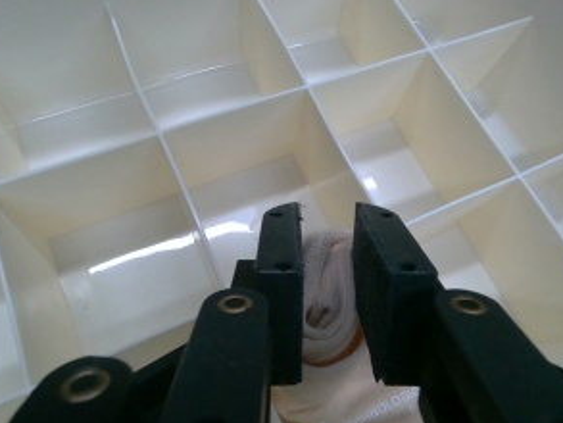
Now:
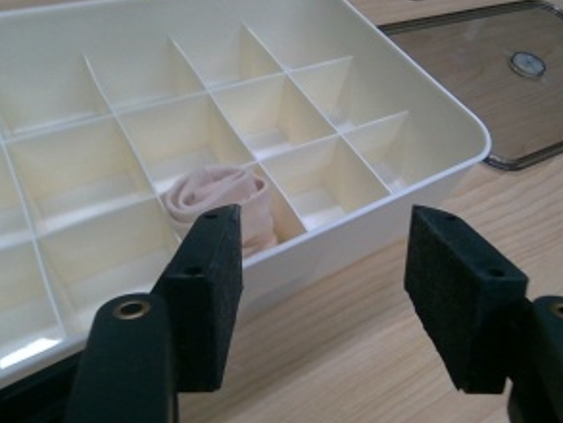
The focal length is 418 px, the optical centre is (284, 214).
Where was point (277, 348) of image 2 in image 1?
out of view
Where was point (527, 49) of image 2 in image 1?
out of view
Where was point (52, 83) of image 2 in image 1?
[61, 54]
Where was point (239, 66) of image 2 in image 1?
[338, 16]
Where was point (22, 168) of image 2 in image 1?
[16, 213]
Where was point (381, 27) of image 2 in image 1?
out of view
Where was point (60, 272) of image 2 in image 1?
hidden
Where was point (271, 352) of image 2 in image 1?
out of view
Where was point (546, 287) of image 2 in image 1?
out of view
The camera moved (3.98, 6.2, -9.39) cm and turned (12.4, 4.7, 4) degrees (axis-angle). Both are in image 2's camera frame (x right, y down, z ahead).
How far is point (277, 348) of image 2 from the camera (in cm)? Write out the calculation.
Match in image 1: out of view, so can't triangulate
Depth ≈ 22.2 cm
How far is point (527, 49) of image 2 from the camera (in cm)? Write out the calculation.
Match in image 1: out of view, so can't triangulate
Depth ≈ 44.7 cm
